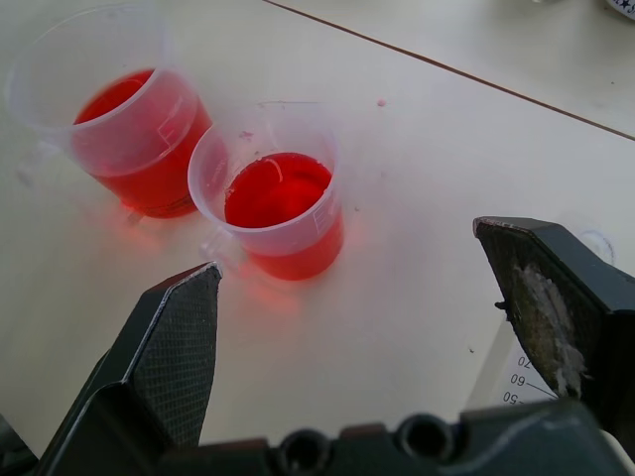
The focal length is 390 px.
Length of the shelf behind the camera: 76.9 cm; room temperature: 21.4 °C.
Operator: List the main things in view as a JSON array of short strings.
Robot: ["two translucent plastic cups", "red liquid", "white table surface", "black gripper fingers", "partly hidden white object with printed numbers"]
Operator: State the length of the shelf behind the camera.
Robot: 76.9 cm
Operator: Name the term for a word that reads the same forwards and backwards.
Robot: Palindrome
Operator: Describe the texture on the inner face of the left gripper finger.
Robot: A fine grid-like texture
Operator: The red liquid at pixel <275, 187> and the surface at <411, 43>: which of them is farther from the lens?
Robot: The surface at <411, 43>.
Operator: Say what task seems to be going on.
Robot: Handling or pouring cups of red liquid
